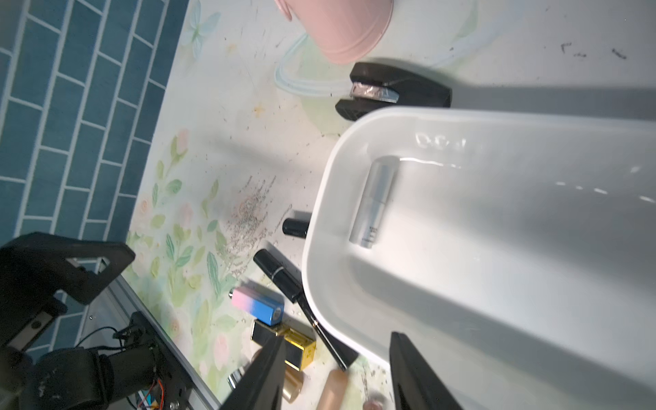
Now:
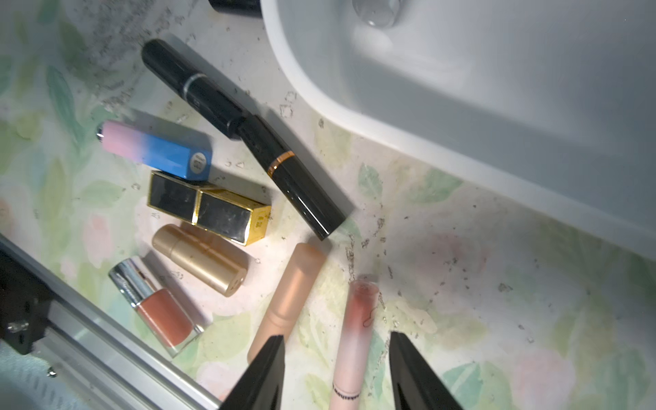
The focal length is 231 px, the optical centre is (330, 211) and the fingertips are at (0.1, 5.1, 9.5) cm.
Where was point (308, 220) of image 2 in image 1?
[335, 358]
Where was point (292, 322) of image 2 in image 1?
out of view
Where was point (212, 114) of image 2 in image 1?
[285, 291]
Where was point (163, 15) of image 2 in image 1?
[263, 231]
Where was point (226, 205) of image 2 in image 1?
[290, 345]
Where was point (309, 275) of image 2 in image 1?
[338, 395]
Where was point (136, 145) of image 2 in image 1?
[247, 304]
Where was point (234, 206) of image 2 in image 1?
[294, 346]
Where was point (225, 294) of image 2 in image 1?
[289, 401]
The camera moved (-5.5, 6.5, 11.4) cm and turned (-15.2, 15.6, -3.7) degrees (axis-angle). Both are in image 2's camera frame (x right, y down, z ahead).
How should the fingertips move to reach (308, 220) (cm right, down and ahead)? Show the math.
In image 1: (335, 358)
Lens distortion: small, but non-square pixels can throw off triangulation
Estimated depth ≈ 13.6 cm
Right of the camera = (x - centre x) · depth / focal length = (308 - 330) · 13.6 / 231 = -1.3 cm
Down from the camera = (y - centre y) · depth / focal length = (220 - 211) · 13.6 / 231 = 0.5 cm
Offset = (right, down, depth) - fingertips = (-1.3, 0.5, 13.6) - (0.1, 5.1, 9.5) = (-1.4, -4.6, 4.1) cm
Between the fingers? no
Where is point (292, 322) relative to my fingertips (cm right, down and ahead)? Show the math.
In image 1: out of view, so can't triangulate
Estimated depth ≈ 15.1 cm
Right of the camera ≈ -2.5 cm
Down from the camera ≈ 6.8 cm
Offset = (right, down, depth) - fingertips = (-2.5, 6.8, 15.1) - (0.1, 5.1, 9.5) = (-2.6, 1.7, 5.6) cm
Between the fingers? no
